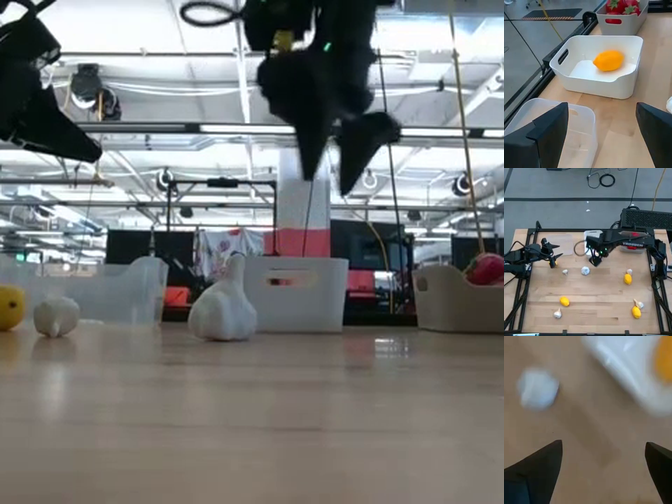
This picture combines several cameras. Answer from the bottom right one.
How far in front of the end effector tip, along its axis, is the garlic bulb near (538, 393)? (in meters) 0.117
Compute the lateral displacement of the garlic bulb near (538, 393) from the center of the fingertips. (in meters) 0.085 left
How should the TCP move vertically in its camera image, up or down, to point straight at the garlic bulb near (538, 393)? up
